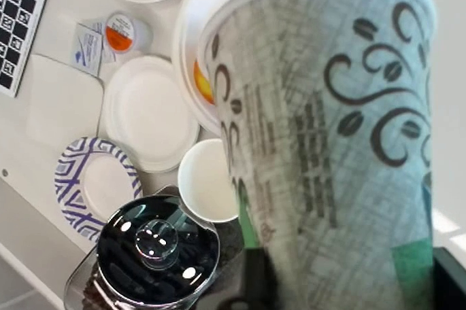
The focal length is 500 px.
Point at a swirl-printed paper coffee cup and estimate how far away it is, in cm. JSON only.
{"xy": [318, 41], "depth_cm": 13.7}
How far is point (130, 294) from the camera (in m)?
0.509
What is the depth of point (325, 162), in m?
0.141
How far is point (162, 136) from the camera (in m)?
0.660
